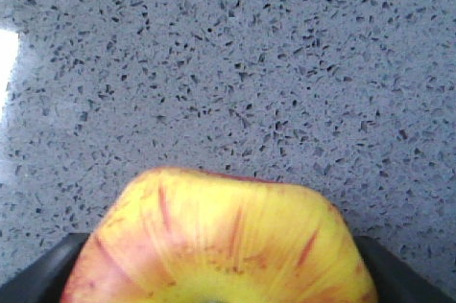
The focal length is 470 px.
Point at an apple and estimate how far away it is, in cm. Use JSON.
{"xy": [216, 301], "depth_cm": 9.4}
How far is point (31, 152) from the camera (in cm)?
16.1
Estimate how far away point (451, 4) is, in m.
0.15
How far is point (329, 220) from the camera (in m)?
0.10
